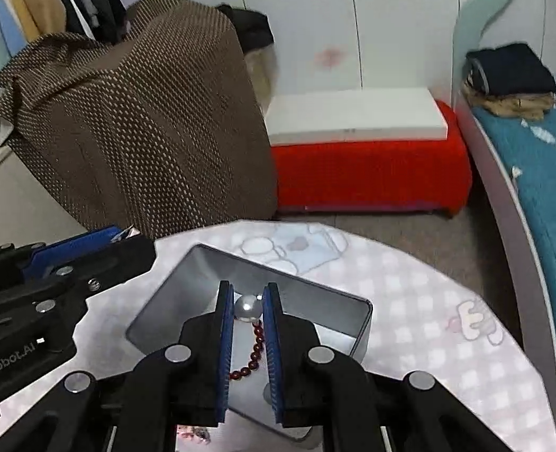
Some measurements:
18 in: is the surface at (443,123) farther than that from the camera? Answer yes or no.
Yes
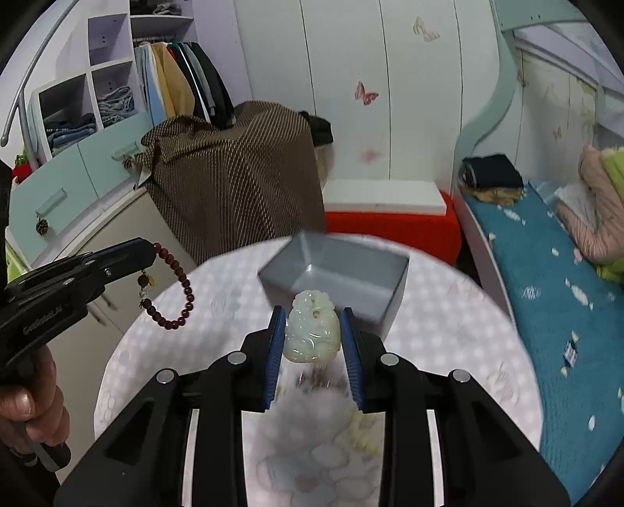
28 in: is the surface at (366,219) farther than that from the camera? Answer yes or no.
Yes
